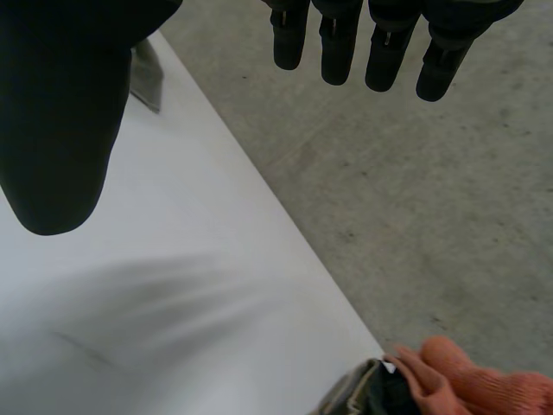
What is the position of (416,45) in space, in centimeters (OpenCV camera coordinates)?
(25.9, -29.0, 61.4)

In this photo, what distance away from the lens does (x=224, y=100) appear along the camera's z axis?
30.83 inches

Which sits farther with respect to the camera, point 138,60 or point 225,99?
point 225,99

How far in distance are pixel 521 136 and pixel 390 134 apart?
0.658 feet

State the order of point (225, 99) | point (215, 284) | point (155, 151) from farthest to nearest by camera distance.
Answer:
1. point (225, 99)
2. point (155, 151)
3. point (215, 284)

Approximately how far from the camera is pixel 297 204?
0.69 meters

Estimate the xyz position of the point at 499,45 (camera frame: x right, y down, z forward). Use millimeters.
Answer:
(375, -264, 558)

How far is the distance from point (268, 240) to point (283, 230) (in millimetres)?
98

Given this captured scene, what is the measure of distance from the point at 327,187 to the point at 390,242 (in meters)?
0.16

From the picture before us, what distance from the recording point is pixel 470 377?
248 mm

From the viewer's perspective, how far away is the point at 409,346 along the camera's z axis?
0.59 meters

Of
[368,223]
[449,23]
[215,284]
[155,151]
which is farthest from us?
[368,223]

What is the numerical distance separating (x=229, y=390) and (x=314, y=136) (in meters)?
0.53

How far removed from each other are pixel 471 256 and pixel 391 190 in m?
0.17

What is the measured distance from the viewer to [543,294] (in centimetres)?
51.4

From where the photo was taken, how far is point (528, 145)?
1.751 feet

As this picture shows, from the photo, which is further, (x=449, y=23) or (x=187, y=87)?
(x=187, y=87)

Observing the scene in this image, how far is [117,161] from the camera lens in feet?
1.11

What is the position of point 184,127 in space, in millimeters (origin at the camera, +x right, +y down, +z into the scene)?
(-143, -124, 548)

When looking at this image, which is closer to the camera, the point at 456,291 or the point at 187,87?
the point at 456,291

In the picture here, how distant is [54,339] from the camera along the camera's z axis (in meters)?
0.18

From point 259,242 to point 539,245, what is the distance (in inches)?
17.00

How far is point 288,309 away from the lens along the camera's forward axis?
417 mm
